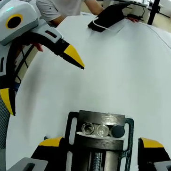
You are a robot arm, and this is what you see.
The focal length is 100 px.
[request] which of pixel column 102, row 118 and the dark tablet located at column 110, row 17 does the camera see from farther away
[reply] It's the dark tablet located at column 110, row 17.
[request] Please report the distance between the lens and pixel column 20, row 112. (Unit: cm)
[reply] Maybe 22.0 cm.
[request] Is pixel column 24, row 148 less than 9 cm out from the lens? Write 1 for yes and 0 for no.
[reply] 0
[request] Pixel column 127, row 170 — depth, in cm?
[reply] About 12.9 cm.
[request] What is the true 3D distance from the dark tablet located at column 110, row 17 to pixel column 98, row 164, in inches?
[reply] Straight line: 18.7 in.
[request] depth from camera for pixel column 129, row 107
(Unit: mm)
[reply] 202 mm, roughly.
